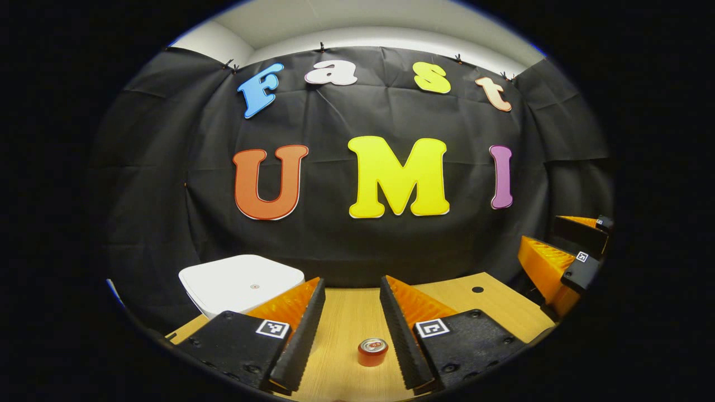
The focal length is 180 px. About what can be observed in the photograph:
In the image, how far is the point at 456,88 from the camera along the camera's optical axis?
59.4 centimetres

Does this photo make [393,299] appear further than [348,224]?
No

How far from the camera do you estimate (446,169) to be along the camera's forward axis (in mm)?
579

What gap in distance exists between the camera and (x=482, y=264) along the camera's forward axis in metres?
0.575

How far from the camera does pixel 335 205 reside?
0.597 meters

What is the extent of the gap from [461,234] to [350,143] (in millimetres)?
545

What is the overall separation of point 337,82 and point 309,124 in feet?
0.846

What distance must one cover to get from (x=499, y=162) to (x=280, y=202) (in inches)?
34.18

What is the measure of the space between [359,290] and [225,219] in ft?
2.015

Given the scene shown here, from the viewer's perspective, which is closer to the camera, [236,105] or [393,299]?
[393,299]

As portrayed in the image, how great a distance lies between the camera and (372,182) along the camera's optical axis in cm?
58.5

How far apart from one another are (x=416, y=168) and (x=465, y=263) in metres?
0.457

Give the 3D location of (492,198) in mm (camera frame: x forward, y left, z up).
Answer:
(543, -521, 25)

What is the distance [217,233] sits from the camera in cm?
57.2

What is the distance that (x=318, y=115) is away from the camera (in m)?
0.594

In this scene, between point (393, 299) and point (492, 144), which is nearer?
point (393, 299)

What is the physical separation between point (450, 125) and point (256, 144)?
784 mm

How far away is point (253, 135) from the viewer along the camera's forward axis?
0.590 metres

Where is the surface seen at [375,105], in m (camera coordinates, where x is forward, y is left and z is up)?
(0.591, -0.071, 0.434)

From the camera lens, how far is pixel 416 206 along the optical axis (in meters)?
0.578

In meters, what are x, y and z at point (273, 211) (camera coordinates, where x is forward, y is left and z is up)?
(0.585, 0.295, -0.029)
